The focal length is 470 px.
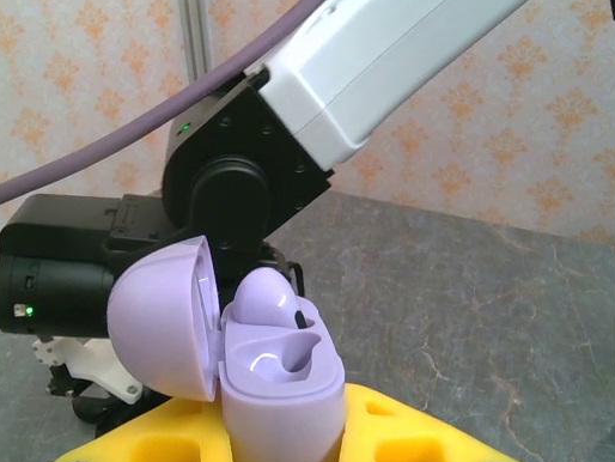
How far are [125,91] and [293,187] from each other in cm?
67.4

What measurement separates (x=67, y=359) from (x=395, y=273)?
0.397 meters

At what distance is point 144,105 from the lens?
81.0 cm

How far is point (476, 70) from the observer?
679mm

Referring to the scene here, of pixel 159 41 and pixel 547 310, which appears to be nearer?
pixel 547 310

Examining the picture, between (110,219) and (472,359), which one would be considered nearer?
(110,219)

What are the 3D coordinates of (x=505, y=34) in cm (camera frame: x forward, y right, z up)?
(64.4, 26.3, 26.2)

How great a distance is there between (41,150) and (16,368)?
13.55 inches

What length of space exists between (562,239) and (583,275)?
0.088 metres

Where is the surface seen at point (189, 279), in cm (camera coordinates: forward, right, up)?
(7.0, -1.8, -0.7)

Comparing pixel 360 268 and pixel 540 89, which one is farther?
pixel 540 89

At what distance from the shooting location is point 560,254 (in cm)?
62.2

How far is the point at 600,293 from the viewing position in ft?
1.789

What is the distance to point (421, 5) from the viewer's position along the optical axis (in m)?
0.190

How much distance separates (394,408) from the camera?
77 millimetres

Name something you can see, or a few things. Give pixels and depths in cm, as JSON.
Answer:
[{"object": "lilac charging case", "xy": [279, 370], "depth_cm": 7.7}]

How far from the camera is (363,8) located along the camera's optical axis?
185 millimetres

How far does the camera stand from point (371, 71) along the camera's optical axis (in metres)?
0.196
